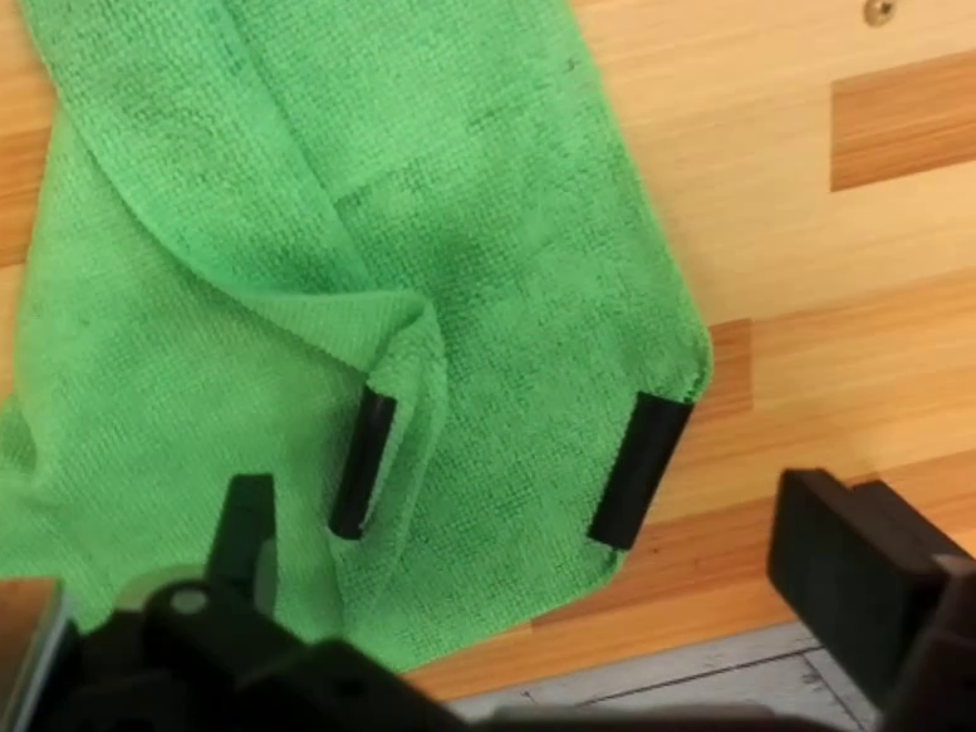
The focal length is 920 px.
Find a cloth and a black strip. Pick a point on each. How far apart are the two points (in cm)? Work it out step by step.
Cloth: pixel (342, 206), depth ≈ 23.0 cm
Black strip: pixel (660, 417), depth ≈ 25.5 cm
Difference in the image plane ≈ 10.2 cm
Depth difference = 25.5 - 23.0 = 2.5 cm
Straight-line distance = √(difference in the image plane² + depth difference²) = √(10.2² + 2.5²) = 10.5 cm
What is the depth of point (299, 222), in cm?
22.2
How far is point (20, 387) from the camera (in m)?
0.234
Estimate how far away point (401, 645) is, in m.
0.273
